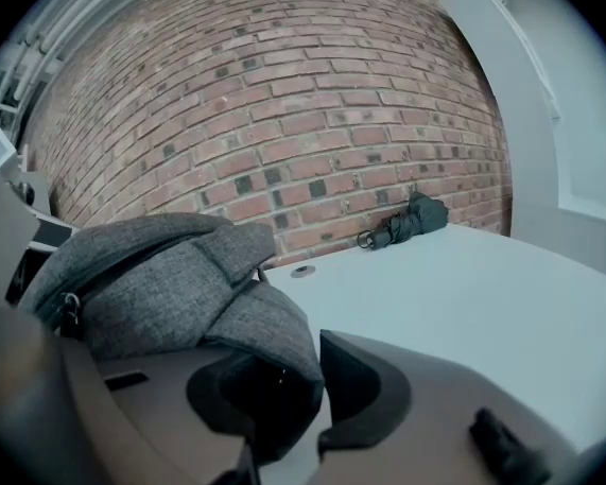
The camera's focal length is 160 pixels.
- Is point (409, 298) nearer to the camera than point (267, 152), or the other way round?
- point (409, 298)
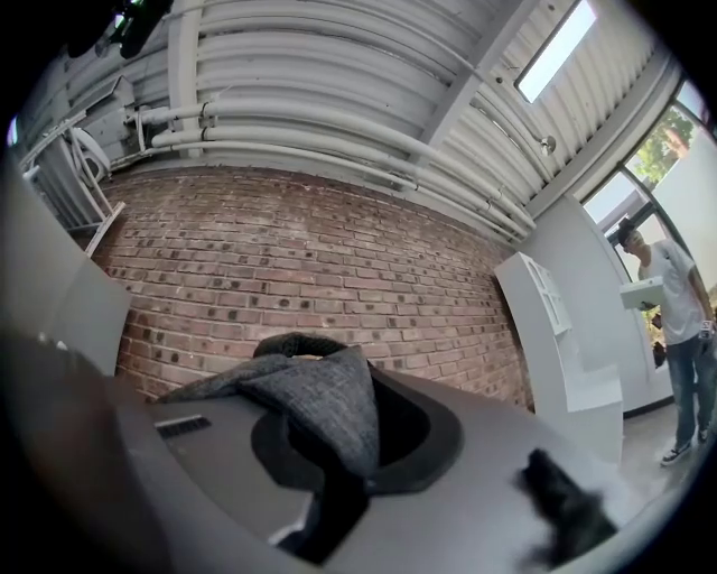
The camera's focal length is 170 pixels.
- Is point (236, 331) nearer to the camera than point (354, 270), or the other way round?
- point (236, 331)
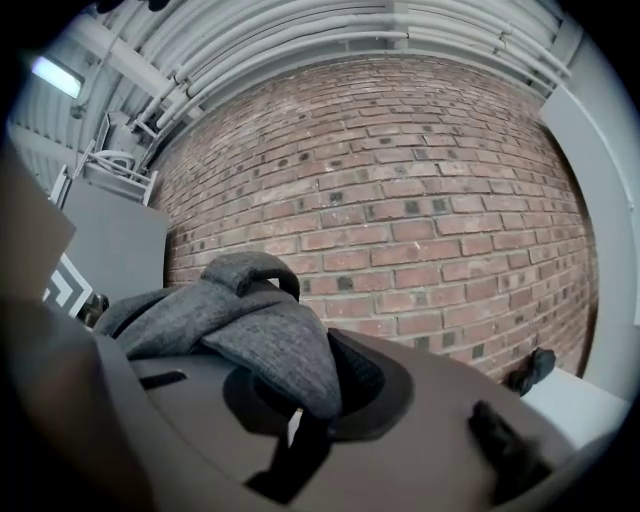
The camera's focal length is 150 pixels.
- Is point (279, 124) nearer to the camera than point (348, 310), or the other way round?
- point (348, 310)
